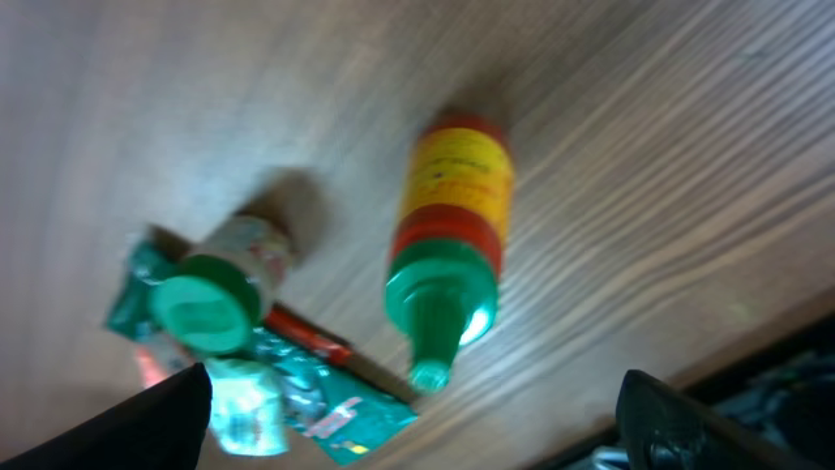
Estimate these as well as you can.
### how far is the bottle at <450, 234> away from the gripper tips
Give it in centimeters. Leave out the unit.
6.6

